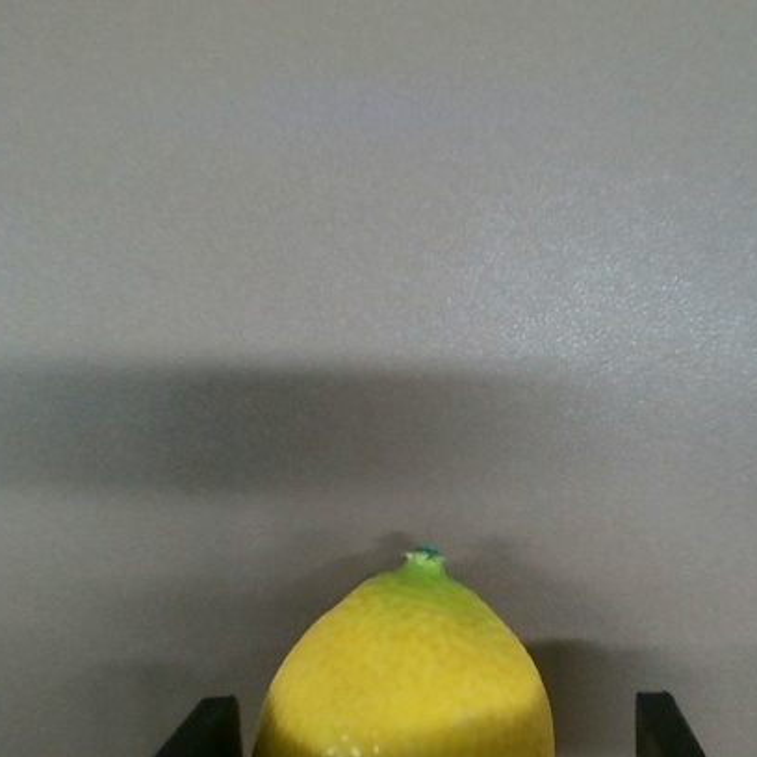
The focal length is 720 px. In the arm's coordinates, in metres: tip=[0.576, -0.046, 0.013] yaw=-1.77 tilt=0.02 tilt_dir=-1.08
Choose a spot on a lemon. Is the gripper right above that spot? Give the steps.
Lemon: at (401, 756)
Where the gripper would land: (439, 709)
Error right in the image ≈ -0.006 m
Error up in the image ≈ 0.012 m (measured in the arm's xy plane; from this camera angle, the point appears below the landing spot)
Image right, in the arm's axes = (cos(yaw), sin(yaw)) = (cos(-1.77), sin(-1.77)) = (-0.198, -0.980)
Image up, in the arm's axes = (-sin(yaw), cos(yaw)) = (0.980, -0.198)
Move = error right × image right + error up × image up = -0.006 × (-0.198, -0.980) + 0.012 × (0.980, -0.198) = (0.013, 0.004) m
Target = tip + move = (0.576, -0.046) + (0.013, 0.004) = (0.589, -0.042) m
Distance to move = √(0.013² + 0.004²) = 0.014 m
Lined up (within 0.02 m)? 0.014 < 0.02, so yes
